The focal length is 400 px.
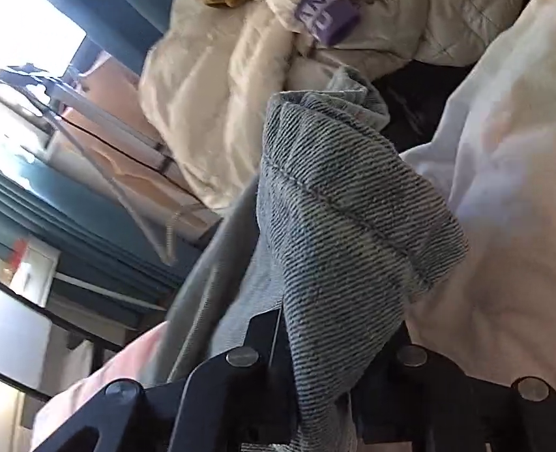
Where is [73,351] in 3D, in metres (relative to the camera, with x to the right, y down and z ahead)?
(-0.850, 0.535, 1.452)

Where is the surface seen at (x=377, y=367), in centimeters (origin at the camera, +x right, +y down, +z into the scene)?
(2.1, 3.2, 8.5)

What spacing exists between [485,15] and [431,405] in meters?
0.591

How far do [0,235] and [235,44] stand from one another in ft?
5.134

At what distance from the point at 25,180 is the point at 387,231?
162.6cm

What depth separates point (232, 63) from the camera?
0.691m

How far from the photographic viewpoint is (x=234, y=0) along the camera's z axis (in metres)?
0.628

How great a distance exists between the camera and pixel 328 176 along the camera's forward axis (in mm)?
88

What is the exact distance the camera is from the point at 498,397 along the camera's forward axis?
0.070m

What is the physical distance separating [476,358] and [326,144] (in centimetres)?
12.8

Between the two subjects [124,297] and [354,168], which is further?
[124,297]

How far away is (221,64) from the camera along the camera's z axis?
2.364 feet

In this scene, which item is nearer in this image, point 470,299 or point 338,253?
point 338,253

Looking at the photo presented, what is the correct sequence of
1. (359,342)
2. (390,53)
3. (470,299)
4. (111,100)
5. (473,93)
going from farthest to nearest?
(111,100), (390,53), (473,93), (470,299), (359,342)

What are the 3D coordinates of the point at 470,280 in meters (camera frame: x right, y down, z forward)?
(0.092, 0.028, 0.176)

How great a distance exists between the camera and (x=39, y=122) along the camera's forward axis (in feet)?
4.638

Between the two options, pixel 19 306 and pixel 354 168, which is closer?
pixel 354 168

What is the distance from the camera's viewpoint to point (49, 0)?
86.7 centimetres

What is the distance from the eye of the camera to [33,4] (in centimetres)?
105.6

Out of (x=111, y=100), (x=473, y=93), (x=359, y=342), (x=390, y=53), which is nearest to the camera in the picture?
(x=359, y=342)

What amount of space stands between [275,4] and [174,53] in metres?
0.332

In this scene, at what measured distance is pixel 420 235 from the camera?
8.8cm

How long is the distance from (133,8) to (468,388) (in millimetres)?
1165
